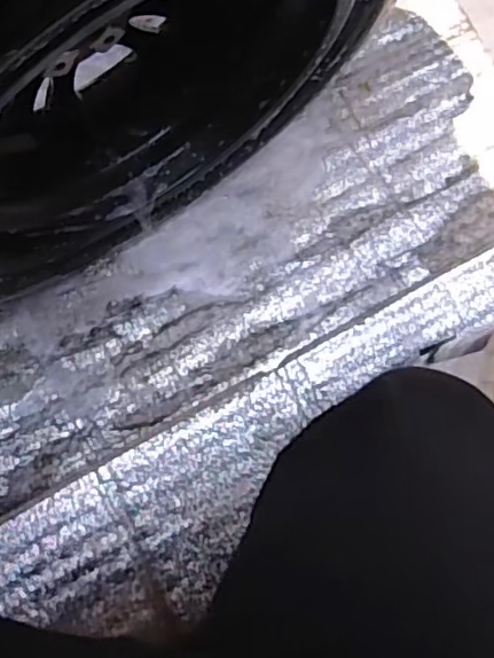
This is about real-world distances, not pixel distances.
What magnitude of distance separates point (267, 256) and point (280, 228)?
0.05m

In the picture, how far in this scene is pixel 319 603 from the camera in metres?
0.46

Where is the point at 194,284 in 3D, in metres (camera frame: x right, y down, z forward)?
(-0.077, -0.066, 0.939)

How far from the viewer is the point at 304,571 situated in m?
0.47

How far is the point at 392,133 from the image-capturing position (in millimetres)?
1042

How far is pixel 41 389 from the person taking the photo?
0.88 meters

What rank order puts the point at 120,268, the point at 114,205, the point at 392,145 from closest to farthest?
the point at 114,205 < the point at 120,268 < the point at 392,145

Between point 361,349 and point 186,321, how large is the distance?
248 millimetres

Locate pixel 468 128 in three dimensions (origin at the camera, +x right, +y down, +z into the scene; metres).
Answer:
(0.364, -0.332, 1.070)

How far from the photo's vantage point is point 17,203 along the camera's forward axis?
734mm

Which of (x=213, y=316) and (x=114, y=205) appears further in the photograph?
(x=213, y=316)

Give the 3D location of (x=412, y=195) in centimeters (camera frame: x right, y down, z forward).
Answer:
(25.6, -21.2, 102.3)

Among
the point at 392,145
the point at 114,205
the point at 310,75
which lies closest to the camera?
the point at 310,75

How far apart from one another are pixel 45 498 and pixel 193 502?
0.19 meters

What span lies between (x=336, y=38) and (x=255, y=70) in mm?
122

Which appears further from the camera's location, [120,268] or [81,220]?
[120,268]

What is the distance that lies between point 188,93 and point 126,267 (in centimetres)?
26.3

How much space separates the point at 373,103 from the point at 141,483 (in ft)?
2.25

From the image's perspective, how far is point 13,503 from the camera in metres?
0.84

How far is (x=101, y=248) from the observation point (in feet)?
2.85

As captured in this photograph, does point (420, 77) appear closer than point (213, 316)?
No

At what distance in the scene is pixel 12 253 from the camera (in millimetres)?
731

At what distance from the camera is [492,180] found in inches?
41.32
